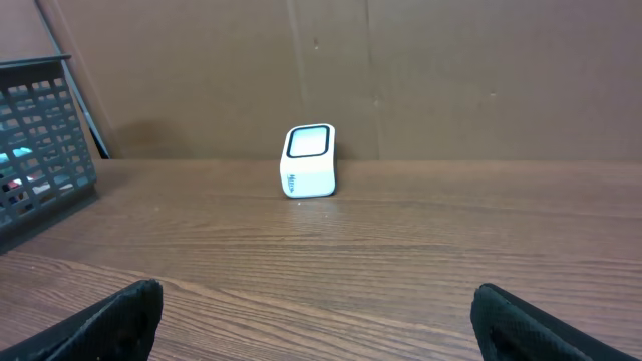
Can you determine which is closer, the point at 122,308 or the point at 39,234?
the point at 122,308

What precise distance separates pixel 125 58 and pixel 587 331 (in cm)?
95.4

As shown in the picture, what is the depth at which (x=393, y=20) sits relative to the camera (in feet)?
1.73

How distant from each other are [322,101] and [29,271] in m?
0.54

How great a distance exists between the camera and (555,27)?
1.499ft

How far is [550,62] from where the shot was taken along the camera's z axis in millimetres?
477

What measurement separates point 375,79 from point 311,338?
1.461 feet

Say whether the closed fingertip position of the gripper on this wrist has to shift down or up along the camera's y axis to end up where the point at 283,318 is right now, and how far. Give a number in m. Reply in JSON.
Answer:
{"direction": "down", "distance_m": 0.104}

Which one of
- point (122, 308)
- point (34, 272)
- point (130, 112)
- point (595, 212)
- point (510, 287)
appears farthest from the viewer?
point (130, 112)

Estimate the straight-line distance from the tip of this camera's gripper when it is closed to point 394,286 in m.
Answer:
0.27

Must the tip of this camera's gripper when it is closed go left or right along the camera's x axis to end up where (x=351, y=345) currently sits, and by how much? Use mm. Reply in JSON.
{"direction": "right", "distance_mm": 30}

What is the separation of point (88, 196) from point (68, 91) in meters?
0.21

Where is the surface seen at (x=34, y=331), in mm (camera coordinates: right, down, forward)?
(-315, 169, 358)

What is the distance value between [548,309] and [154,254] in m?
0.47

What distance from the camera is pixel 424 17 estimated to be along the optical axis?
1.674 ft

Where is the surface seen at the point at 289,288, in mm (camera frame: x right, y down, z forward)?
(-32, 122, 362)

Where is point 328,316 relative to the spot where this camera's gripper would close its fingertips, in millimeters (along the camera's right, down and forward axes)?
(10, 100, 223)

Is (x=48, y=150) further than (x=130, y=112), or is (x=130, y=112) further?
(x=130, y=112)

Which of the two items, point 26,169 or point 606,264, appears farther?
point 26,169

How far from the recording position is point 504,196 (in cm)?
46.3

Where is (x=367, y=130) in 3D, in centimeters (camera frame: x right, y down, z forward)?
(9.6, -9.4, 63.3)

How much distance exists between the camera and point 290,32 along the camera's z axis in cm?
60.0

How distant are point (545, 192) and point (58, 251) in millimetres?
739

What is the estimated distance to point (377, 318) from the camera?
307 millimetres

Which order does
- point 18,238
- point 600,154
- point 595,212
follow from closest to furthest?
point 595,212
point 600,154
point 18,238

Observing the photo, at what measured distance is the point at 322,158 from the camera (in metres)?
0.53

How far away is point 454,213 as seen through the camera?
44.3 centimetres
